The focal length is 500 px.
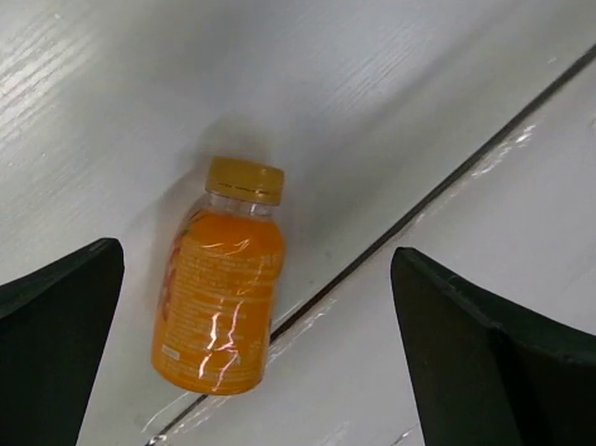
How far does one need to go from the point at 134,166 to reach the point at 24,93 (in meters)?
0.062

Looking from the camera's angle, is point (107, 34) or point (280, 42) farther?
point (280, 42)

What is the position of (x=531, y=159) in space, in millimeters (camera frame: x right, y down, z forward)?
(160, -44, 344)

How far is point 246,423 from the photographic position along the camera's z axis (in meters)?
0.335

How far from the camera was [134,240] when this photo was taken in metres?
0.270

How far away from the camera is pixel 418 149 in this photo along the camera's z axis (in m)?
0.312

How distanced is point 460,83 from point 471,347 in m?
0.252

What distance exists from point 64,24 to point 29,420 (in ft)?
0.637

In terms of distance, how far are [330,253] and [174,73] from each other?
14.4 centimetres

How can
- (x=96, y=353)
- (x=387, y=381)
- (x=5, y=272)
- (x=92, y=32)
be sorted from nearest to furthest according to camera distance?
(x=96, y=353), (x=92, y=32), (x=5, y=272), (x=387, y=381)

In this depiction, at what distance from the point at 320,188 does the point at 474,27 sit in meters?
0.135

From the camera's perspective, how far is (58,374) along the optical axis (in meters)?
0.107

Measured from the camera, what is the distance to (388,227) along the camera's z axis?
1.062ft

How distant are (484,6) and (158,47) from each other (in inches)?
7.69

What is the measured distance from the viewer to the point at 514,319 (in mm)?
90

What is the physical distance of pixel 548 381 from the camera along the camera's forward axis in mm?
66

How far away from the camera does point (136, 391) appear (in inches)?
11.84

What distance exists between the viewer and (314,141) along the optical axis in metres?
0.287

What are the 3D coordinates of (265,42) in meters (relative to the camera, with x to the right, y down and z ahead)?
(-0.017, -0.097, 0.259)

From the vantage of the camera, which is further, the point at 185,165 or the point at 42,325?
the point at 185,165

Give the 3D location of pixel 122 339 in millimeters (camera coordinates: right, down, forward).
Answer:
(-102, 68, 287)

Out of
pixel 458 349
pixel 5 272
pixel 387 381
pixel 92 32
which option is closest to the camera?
pixel 458 349

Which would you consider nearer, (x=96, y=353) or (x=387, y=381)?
(x=96, y=353)
